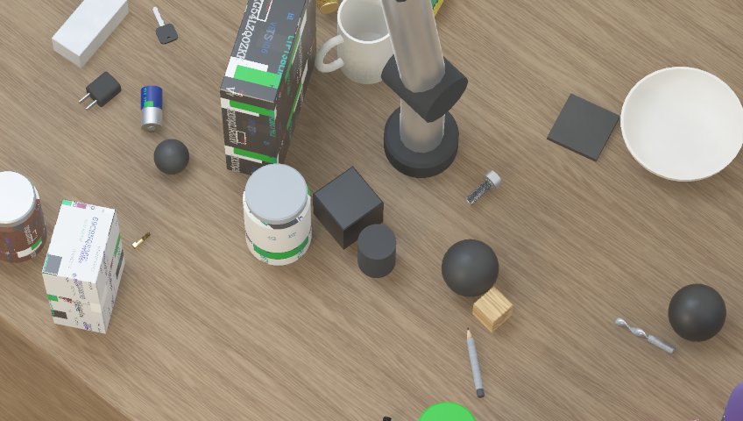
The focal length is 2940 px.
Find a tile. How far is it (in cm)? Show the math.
Pixel: (583, 127)
Opposite edges: (558, 116), (607, 138)
Span in pixels = √((607 − 558)² + (138 − 116)²) = 54 px
Real span ≈ 6.4 cm
Distance from the camera = focal length × real span ÷ span in pixels = 2940 × 6.4 ÷ 54 = 348.4 cm
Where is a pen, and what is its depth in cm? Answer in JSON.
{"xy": [475, 365], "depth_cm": 337.8}
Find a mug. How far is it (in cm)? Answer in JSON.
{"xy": [358, 42], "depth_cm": 343.5}
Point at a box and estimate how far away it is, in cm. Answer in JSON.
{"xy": [266, 82], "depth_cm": 329.2}
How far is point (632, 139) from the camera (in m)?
3.48
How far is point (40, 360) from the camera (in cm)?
410.2
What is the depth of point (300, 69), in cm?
342.7
